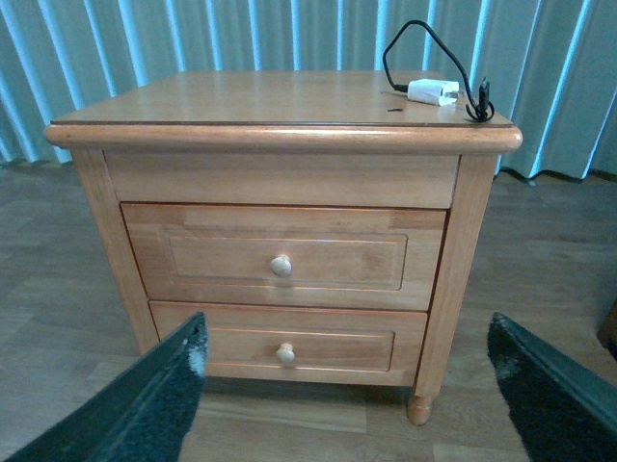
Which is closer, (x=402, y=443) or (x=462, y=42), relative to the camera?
(x=402, y=443)

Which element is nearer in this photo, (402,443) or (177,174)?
(177,174)

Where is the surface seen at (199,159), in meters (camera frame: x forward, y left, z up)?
(0.405, 0.116, 0.081)

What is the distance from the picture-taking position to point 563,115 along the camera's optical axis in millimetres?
1349

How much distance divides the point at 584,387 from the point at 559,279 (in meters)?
1.078

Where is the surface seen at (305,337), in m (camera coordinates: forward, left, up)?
(0.532, 0.006, -0.141)

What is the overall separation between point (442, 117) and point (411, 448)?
0.506 metres

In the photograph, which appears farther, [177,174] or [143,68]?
[143,68]

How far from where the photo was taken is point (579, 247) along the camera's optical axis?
1.094 metres

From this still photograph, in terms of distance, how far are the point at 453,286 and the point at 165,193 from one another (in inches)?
14.01

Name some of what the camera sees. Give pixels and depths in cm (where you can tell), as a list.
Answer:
- honey-coloured wooden nightstand (281,106)
- taller panelled drawer (284,257): 45.8 cm

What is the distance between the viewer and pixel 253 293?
0.497m

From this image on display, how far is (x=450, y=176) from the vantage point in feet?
1.286

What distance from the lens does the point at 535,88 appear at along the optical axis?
1311 millimetres

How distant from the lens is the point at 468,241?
42.9 centimetres

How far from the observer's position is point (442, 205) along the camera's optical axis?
41.0 cm

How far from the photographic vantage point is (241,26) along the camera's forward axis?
1.248 m

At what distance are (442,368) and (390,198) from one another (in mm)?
286
